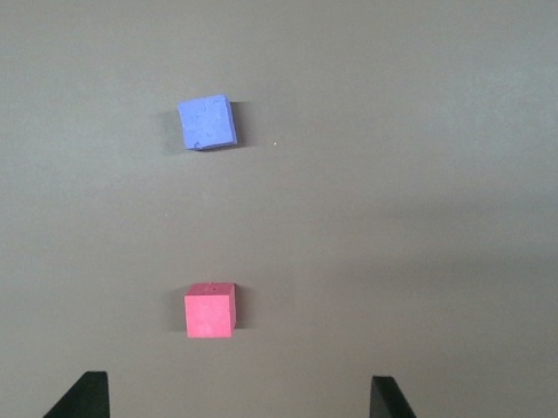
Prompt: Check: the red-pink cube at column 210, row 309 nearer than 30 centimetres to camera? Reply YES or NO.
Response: NO.

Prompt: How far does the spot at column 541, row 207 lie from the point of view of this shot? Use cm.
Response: Roughly 62.5 centimetres.

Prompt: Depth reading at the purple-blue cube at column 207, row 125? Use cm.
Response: Roughly 56.2 centimetres.

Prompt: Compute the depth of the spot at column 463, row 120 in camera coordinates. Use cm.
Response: Roughly 61.4 centimetres.

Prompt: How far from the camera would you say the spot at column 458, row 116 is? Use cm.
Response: Roughly 61.4 centimetres.

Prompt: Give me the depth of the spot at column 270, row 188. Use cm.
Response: Roughly 62.5 centimetres.

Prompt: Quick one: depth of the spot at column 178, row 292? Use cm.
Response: Roughly 64.1 centimetres.

